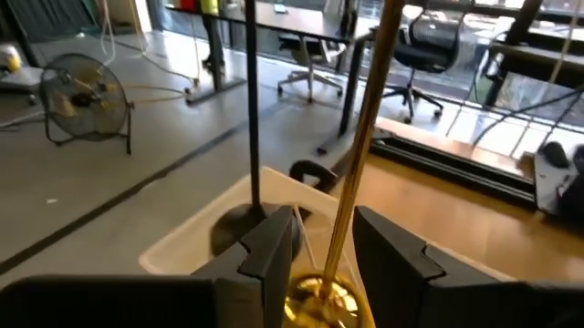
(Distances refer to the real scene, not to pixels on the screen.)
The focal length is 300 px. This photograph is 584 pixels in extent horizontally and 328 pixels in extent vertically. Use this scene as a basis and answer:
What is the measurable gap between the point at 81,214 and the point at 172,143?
0.77 metres

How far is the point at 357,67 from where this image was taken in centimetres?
202.5

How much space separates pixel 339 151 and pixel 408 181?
161.4cm

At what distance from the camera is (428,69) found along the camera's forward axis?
2.59 meters

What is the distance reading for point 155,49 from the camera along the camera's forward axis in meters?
3.85

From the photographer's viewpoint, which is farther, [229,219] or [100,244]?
[100,244]

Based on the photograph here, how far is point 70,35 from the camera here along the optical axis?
3633 mm

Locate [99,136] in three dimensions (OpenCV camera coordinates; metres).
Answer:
(-1.326, -0.209, 1.998)

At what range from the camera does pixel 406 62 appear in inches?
103.91

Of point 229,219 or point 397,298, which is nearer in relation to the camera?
point 397,298

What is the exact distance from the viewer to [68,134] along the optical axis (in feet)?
6.74

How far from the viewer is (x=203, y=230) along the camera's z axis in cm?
22.6

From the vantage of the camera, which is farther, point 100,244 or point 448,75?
point 448,75

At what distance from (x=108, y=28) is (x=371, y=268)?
4.89 meters

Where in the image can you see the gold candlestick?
(359, 156)

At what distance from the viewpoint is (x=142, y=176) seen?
1.80 m

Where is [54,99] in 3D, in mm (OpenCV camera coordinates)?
(-1539, -430, 1874)

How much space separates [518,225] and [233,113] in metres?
2.36
